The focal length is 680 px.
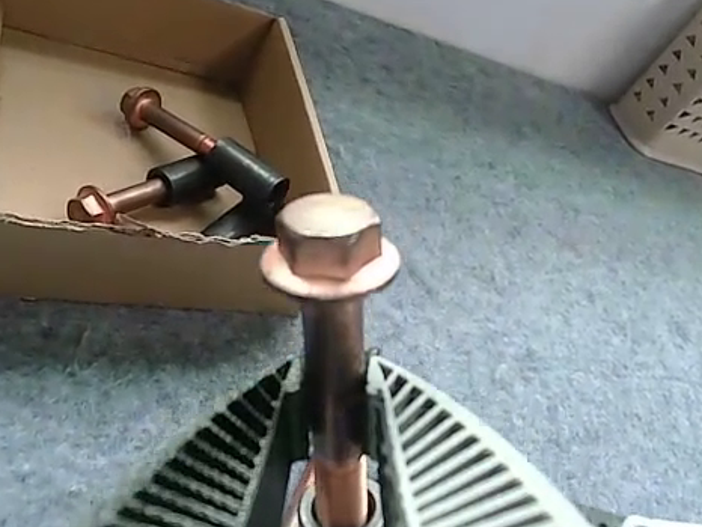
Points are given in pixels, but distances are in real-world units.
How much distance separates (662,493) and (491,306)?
0.423ft

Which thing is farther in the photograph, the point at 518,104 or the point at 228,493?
the point at 518,104

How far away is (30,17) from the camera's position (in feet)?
1.035

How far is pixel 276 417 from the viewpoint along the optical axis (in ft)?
0.349

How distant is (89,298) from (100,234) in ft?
0.140

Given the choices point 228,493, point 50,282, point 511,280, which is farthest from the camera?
point 511,280

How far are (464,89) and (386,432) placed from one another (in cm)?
46.1

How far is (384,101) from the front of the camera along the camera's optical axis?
455mm

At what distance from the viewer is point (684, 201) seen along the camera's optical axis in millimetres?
613

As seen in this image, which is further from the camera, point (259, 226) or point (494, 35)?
point (494, 35)

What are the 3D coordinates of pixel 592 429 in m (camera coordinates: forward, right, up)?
(0.354, 0.126, -0.087)

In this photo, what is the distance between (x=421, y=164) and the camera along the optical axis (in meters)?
0.429

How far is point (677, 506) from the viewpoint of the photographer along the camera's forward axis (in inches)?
13.80

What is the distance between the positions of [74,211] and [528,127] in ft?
1.256

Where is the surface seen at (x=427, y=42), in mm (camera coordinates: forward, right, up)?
(542, 61, 175)

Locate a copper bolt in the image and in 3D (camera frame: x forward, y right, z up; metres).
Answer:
(330, 249), at (0.092, -0.003, 0.002)

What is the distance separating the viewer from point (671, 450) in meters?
0.377

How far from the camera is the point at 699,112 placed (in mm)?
601
